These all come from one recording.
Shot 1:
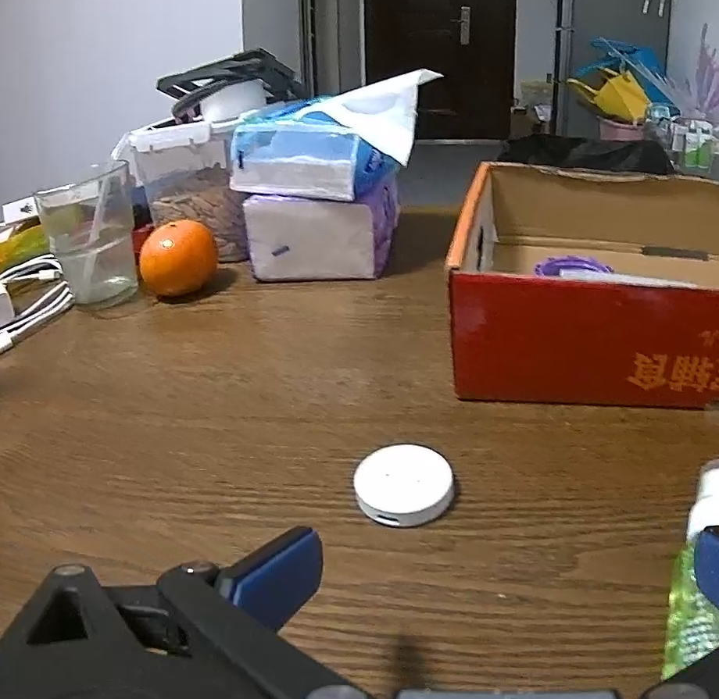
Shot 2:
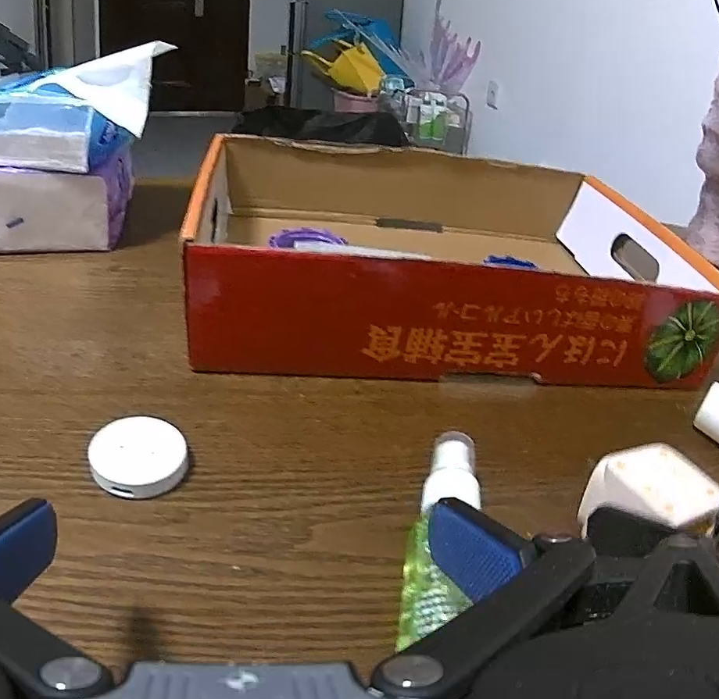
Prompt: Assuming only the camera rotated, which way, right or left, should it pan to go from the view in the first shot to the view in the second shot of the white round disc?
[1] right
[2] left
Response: [1]

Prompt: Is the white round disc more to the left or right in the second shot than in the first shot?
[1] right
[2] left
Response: [2]

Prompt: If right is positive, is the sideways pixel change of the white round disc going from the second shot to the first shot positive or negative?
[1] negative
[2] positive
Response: [2]

